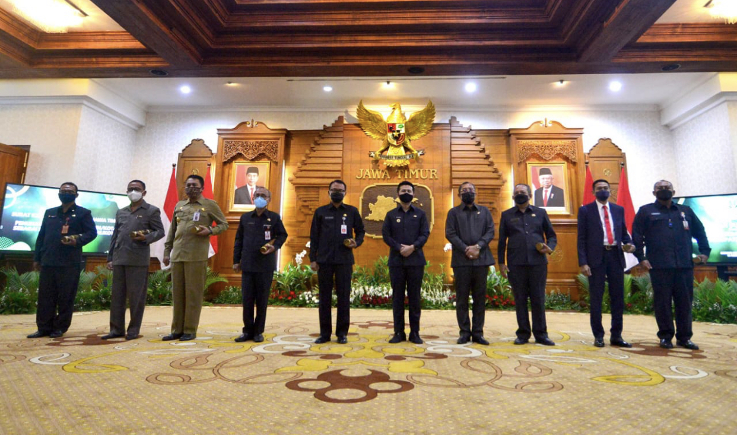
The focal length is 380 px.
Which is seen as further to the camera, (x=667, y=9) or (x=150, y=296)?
(x=150, y=296)

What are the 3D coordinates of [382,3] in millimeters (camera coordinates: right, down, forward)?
(187, -2858, 5055)

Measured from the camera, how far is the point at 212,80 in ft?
23.6

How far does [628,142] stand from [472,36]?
4.87m

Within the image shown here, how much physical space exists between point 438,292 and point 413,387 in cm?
503

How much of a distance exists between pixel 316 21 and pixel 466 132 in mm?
4090

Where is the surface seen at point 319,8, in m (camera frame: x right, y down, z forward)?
(-0.66, -2.84, 5.13)

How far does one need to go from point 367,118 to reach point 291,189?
7.29 feet

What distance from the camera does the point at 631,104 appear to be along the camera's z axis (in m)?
7.95

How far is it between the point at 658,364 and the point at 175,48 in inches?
245

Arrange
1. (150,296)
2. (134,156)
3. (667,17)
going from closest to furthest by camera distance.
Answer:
1. (667,17)
2. (150,296)
3. (134,156)

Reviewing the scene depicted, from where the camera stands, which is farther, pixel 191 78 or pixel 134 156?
pixel 134 156

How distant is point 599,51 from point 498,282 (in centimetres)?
388

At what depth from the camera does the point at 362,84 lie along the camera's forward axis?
7.38 meters

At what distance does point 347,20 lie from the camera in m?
5.17

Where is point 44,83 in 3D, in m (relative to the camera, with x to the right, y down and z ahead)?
(-6.01, -2.48, 7.01)

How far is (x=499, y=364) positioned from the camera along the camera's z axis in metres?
2.40

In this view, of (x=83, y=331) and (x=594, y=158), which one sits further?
(x=594, y=158)

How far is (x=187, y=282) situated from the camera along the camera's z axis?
3312 mm

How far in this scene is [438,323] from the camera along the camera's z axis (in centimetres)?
458

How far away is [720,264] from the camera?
624 centimetres

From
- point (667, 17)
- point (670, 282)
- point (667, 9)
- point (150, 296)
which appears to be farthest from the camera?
point (150, 296)

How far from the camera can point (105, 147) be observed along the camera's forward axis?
7.65m
